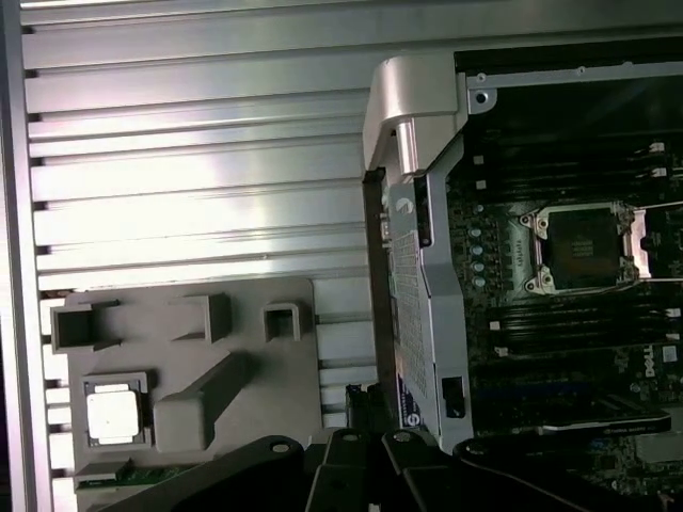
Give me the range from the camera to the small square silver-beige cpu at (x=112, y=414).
351 mm
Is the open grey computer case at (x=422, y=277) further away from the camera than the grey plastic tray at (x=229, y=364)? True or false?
false
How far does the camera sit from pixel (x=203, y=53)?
374 mm
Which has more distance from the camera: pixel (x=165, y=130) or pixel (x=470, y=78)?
pixel (x=165, y=130)
